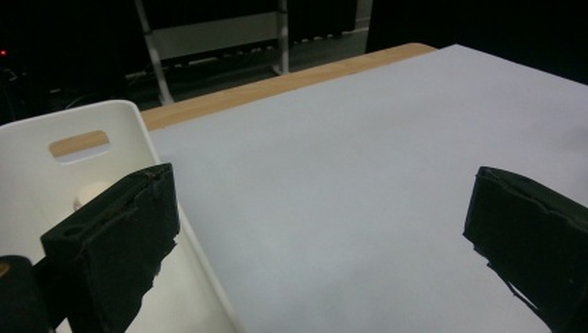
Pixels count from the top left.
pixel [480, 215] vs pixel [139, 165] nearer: Pixel [480, 215].
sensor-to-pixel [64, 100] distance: 167.6cm.
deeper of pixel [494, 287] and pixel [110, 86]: Pixel [110, 86].
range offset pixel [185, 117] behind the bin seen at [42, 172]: 20.8cm.
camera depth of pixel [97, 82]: 152.6cm.
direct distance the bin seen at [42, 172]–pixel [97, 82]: 158.3cm.
